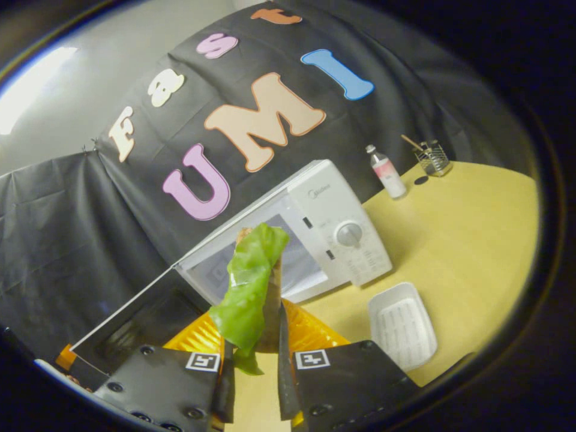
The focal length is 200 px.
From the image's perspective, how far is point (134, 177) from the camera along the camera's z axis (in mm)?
740

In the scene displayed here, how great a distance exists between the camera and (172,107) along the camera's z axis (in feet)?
2.009

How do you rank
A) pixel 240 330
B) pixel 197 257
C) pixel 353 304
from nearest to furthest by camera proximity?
pixel 240 330, pixel 353 304, pixel 197 257

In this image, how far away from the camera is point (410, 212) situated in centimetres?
43.2

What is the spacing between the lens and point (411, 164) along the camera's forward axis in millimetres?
599

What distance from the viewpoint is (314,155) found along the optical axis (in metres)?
0.624

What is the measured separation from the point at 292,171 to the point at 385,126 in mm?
411

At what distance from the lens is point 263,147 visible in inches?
24.78

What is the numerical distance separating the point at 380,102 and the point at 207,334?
81.9 centimetres

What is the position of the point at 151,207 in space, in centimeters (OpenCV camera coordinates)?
(-66.1, -5.4, 77.5)

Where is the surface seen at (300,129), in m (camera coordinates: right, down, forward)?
(0.056, -0.332, 0.598)

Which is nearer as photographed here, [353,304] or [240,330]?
[240,330]

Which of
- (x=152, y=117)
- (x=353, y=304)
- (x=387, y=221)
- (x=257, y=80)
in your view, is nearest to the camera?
(x=353, y=304)

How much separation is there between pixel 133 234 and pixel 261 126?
2.827 ft

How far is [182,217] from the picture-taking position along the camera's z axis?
767mm

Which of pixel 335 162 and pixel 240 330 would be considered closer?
pixel 240 330

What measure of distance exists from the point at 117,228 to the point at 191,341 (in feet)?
3.370

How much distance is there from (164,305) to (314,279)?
32.3 centimetres

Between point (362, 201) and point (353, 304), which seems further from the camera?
point (362, 201)

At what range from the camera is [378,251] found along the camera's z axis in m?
0.300

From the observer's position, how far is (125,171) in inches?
29.01

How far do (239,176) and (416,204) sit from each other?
592 millimetres

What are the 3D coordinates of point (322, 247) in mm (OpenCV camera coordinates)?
(61, 61, 330)
